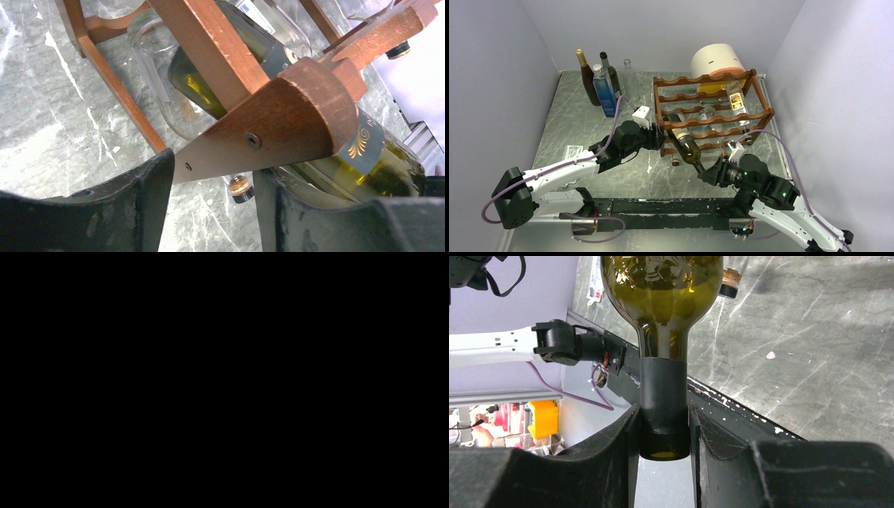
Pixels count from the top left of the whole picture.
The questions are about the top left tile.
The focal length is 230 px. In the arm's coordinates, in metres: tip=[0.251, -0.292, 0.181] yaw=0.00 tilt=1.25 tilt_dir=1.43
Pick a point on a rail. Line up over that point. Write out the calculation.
Rail: at (294, 115)
Spot straight below the gripper: (212, 153)
Error right in the picture: about -0.006 m, after correcting for the viewing angle (in raw pixels, the point is right of the landing spot)
Error up in the picture: about -0.006 m, after correcting for the viewing angle (in raw pixels, the point is above the landing spot)
Picture right, in the arm's axes = (cos(yaw), sin(yaw)) = (cos(0.00), sin(0.00)) = (1.000, 0.000)
Picture up, in the arm's axes = (-sin(yaw), cos(yaw)) = (0.000, 1.000)
Move = error right * picture right + error up * picture up = -0.006 * (1.000, 0.000) + (-0.006) * (0.000, 1.000) = (-0.006, -0.006) m
Goal = tip + move = (0.251, -0.292) + (-0.006, -0.006) = (0.245, -0.298) m
Distance to move = sqrt((-0.006)^2 + (-0.006)^2) = 0.008 m
Lined up already (within 0.02 m)? 0.008 < 0.02, so yes
